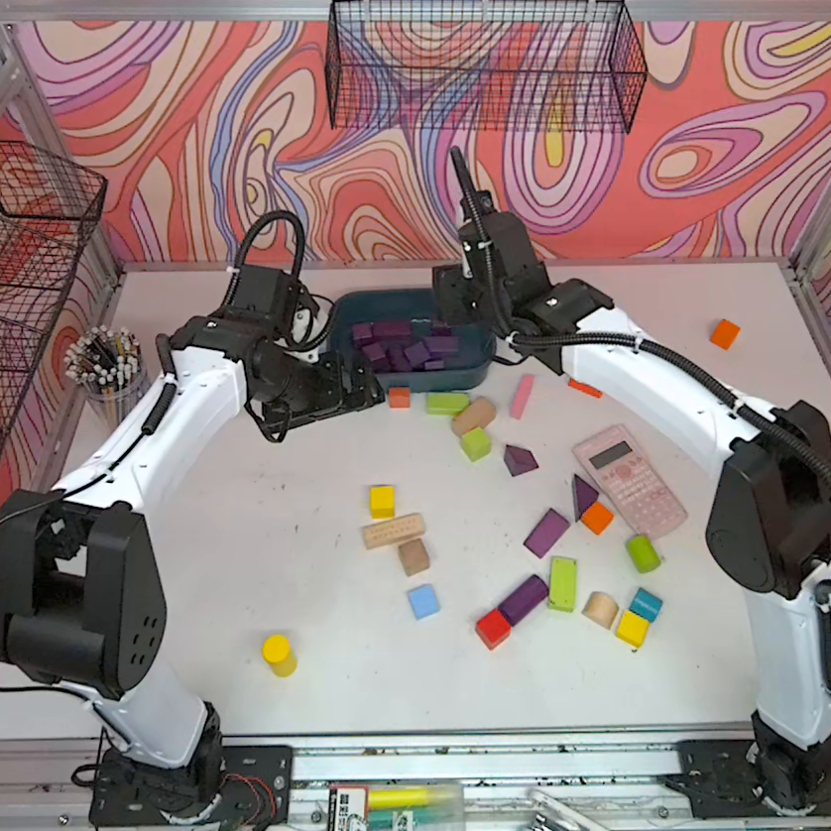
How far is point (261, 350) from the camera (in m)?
0.636
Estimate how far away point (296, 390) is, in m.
0.745
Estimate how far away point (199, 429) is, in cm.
56.3
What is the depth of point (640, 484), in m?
0.956
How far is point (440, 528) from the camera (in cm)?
92.7
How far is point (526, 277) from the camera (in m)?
0.697
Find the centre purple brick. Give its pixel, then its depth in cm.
(551, 528), 92.6 cm
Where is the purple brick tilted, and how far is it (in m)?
(401, 359), 1.073 m
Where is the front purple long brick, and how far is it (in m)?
(533, 590), 0.861 m
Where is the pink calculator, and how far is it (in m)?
(613, 457), 0.977 m
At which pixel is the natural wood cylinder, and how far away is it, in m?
(601, 607), 0.860 m
